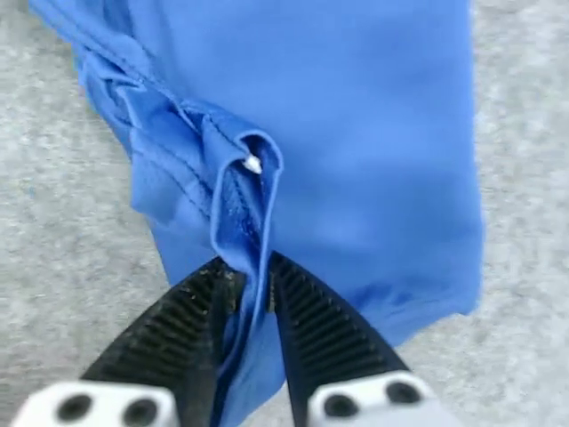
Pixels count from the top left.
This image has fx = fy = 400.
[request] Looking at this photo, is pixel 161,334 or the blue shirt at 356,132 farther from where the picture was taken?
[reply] The blue shirt at 356,132.
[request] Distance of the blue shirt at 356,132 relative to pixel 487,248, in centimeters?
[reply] 9.3 centimeters.
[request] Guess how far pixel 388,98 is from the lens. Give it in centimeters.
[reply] 15.4 centimeters.
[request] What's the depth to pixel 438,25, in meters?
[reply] 0.144 meters.
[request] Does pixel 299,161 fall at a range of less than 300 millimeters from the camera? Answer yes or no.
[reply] Yes.
